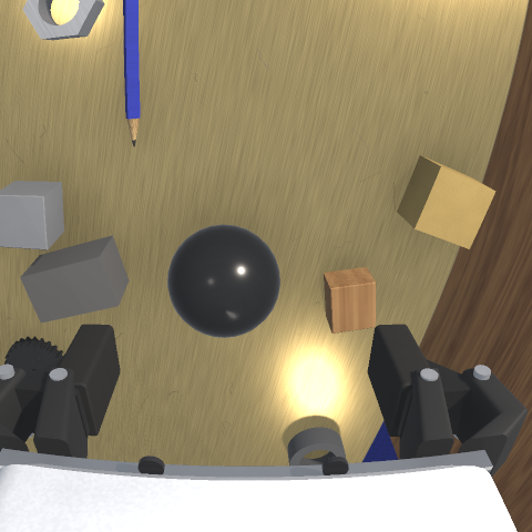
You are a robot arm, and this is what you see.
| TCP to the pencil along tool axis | 16.0 cm. |
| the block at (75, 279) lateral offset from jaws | Left 10.1 cm. |
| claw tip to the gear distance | 25.1 cm. |
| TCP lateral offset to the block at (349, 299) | Right 6.9 cm. |
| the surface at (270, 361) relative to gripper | Right 2.2 cm, down 12.8 cm and forward 17.2 cm. |
